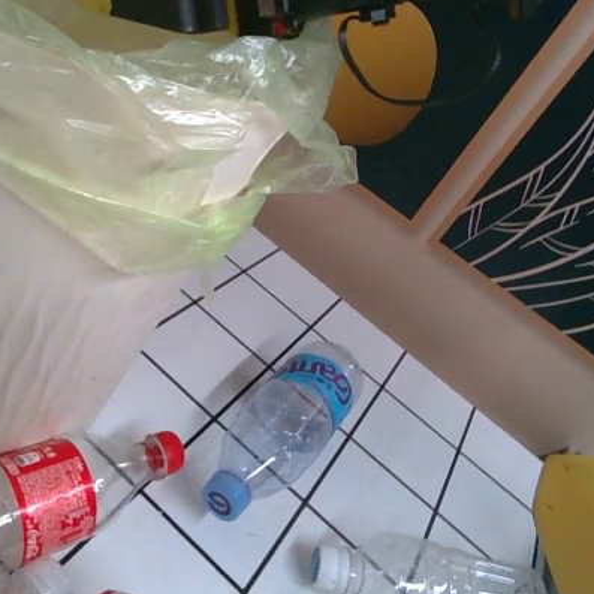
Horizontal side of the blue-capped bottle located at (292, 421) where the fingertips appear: left
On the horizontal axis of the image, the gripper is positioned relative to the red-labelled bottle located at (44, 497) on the right.
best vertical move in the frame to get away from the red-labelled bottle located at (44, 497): up
